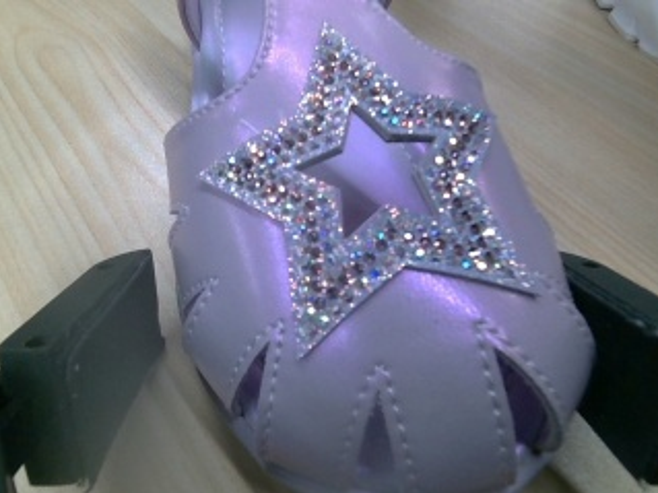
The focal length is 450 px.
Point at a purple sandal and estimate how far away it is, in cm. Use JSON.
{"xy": [386, 339], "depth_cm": 5.5}
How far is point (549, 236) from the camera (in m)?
0.064
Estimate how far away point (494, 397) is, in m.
0.054
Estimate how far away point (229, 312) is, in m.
0.061
